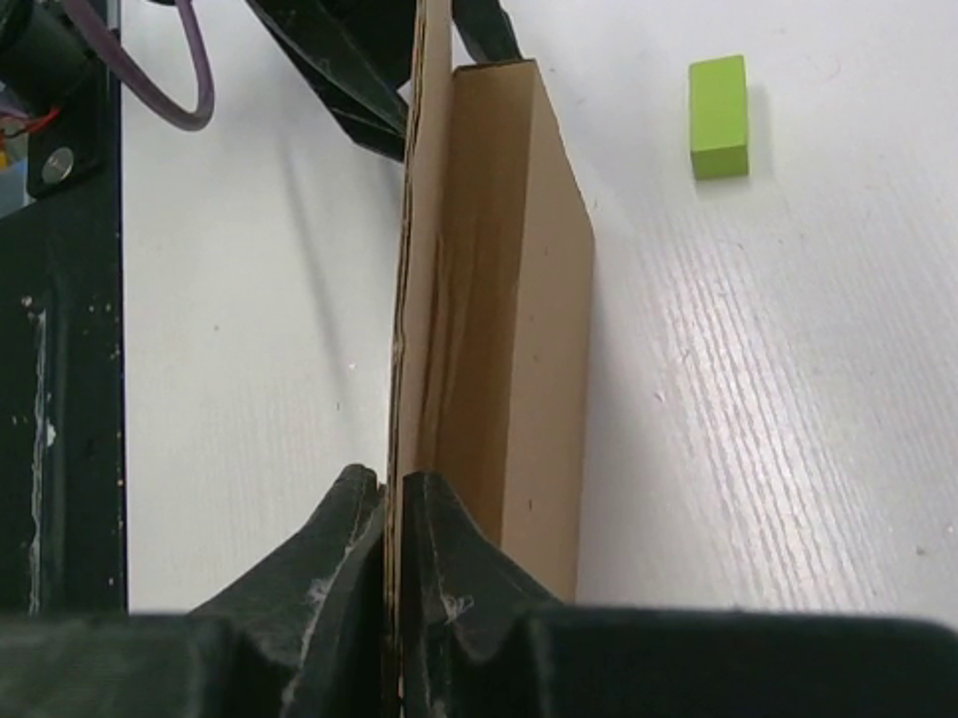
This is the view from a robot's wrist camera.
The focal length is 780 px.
Query: How long is the small green block at (720, 116) physically, in cm? Leave out the unit.
Result: 5.6
Query: Tell me the width of the small green block at (720, 116) in the real world. Use cm. Leave out the unit.
Result: 2.5
